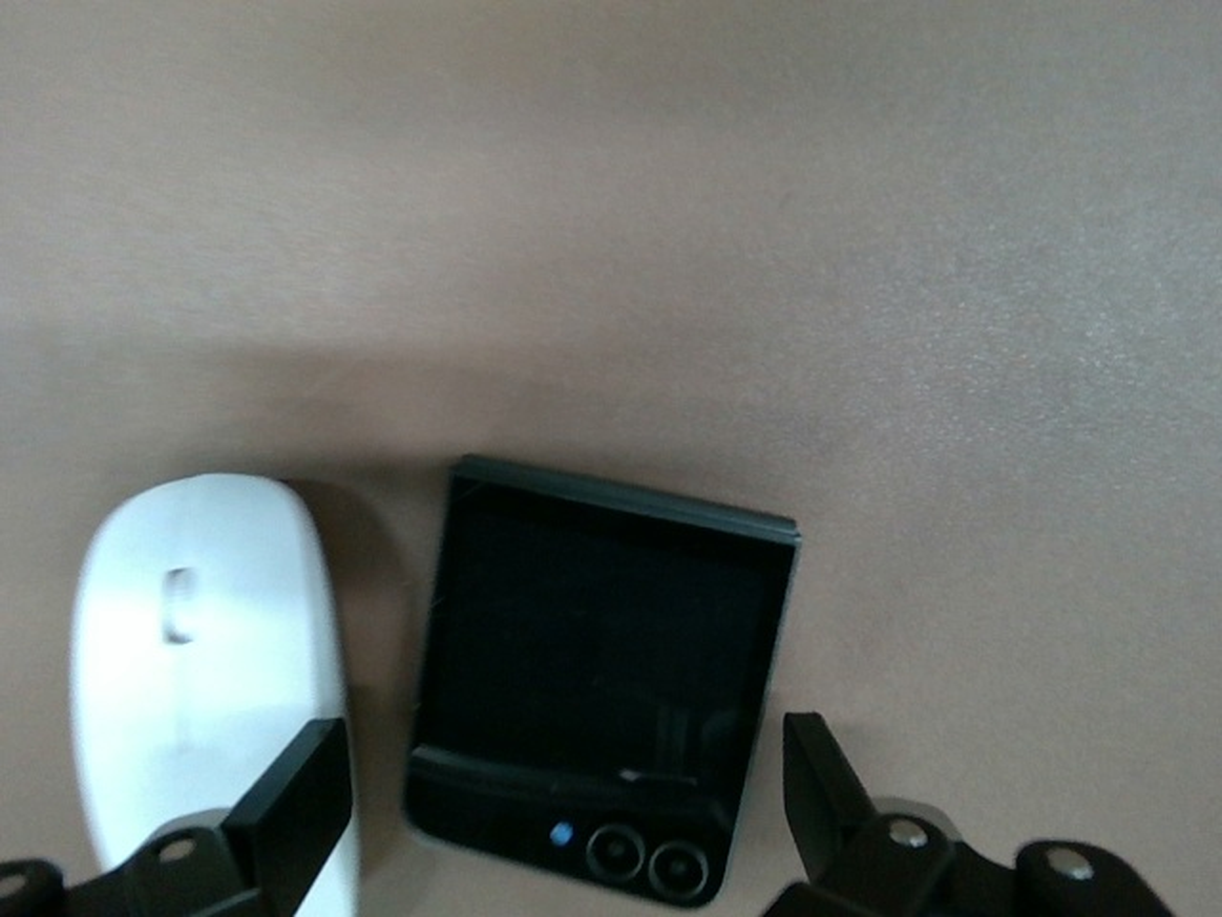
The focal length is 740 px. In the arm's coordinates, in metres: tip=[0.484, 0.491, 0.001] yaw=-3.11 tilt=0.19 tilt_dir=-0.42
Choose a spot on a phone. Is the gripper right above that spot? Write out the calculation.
Phone: at (602, 669)
Spot straight below the gripper: (567, 730)
Gap right in the picture ≈ 0.011 m
Gap up in the picture ≈ 0.019 m
Picture right, in the arm's axes = (cos(yaw), sin(yaw)) = (cos(-3.11), sin(-3.11)) = (-1.000, -0.032)
Picture up, in the arm's axes = (-sin(yaw), cos(yaw)) = (0.032, -1.000)
Move = gap right · picture right + gap up · picture up = 0.011 · (-1.000, -0.032) + 0.019 · (0.032, -1.000) = (-0.010, -0.019) m
Goal = tip + move = (0.484, 0.491) + (-0.010, -0.019) = (0.474, 0.472) m
Length of the move = √((-0.010)² + (-0.019)²) = 0.021 m
Lined up (within 0.02 m)? 0.021 ≥ 0.02, so no
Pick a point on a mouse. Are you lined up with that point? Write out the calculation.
Mouse: at (201, 669)
Spot straight below the gripper: (567, 730)
Gap right in the picture ≈ -0.070 m
Gap up in the picture ≈ 0.018 m
Picture right, in the arm's axes = (cos(yaw), sin(yaw)) = (cos(-3.11), sin(-3.11)) = (-1.000, -0.032)
Picture up, in the arm's axes = (-sin(yaw), cos(yaw)) = (0.032, -1.000)
Move = gap right · picture right + gap up · picture up = -0.070 · (-1.000, -0.032) + 0.018 · (0.032, -1.000) = (0.071, -0.016) m
Goal = tip + move = (0.484, 0.491) + (0.071, -0.016) = (0.555, 0.475) m
Length of the move = √(0.071² + (-0.016)²) = 0.073 m
Lined up (within 0.02 m)? 0.073 ≥ 0.02, so no
